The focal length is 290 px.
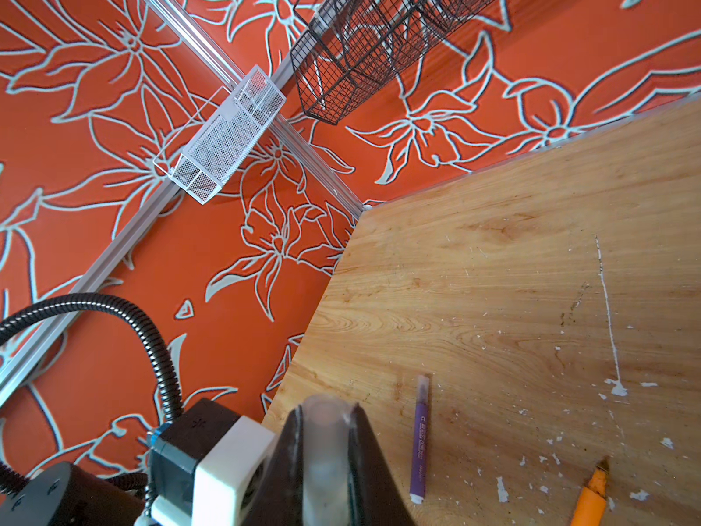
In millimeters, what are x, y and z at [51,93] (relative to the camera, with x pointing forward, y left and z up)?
(479, 542, 287)

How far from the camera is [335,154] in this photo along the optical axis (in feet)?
2.575

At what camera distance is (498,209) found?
20.44 inches

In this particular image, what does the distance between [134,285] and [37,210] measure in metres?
0.189

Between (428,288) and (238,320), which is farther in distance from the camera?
(238,320)

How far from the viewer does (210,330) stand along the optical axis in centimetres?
62.7

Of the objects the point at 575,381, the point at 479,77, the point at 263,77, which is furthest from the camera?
the point at 263,77

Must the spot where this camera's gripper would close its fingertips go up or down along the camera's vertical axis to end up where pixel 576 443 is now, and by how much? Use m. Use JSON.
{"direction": "down", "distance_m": 0.107}

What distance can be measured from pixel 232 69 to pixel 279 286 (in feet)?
1.646

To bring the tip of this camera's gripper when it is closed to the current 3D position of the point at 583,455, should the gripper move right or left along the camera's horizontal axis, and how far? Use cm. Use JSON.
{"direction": "right", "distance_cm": 21.5}

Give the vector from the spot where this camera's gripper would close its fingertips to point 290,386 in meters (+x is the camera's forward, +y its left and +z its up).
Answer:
(0.541, 0.124, -0.202)

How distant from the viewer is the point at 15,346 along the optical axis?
433 mm

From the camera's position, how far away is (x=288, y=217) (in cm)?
77.3

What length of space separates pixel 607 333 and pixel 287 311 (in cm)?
60.2

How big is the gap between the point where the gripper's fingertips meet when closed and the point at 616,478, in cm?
30.5

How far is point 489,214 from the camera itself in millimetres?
528

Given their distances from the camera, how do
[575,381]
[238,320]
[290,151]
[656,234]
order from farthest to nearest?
[290,151] > [238,320] > [656,234] > [575,381]

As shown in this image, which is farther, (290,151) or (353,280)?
(290,151)

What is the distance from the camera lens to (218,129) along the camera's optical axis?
0.530 m

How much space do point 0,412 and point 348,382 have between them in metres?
0.550

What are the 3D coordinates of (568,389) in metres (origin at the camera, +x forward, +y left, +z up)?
(0.318, -0.217, -0.119)

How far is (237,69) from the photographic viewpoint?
0.671 metres

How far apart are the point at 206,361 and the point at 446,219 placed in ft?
1.879

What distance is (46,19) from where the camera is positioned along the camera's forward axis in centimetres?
48.2

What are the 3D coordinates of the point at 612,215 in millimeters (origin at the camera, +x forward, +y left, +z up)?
(386, -318, 54)

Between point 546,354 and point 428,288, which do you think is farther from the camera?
point 428,288

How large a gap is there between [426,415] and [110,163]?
68.5 cm
